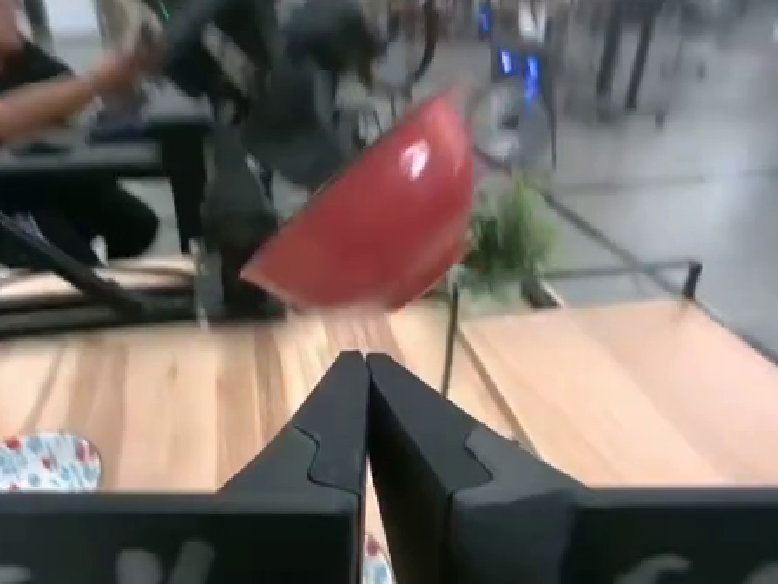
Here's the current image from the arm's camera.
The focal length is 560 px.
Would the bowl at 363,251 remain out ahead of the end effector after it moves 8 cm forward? yes
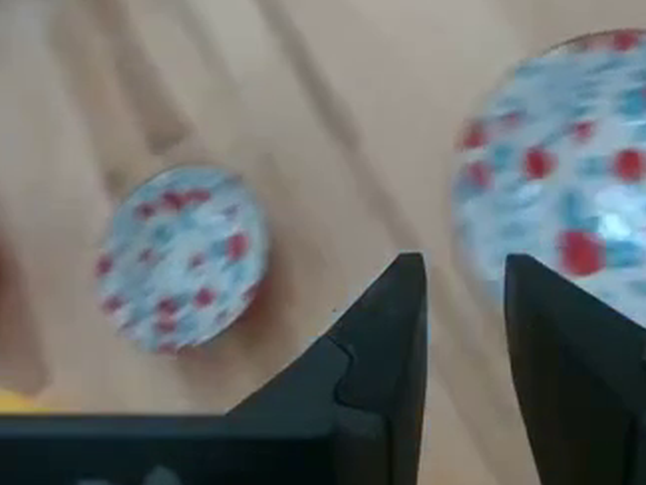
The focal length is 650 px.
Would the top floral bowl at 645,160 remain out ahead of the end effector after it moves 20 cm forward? no
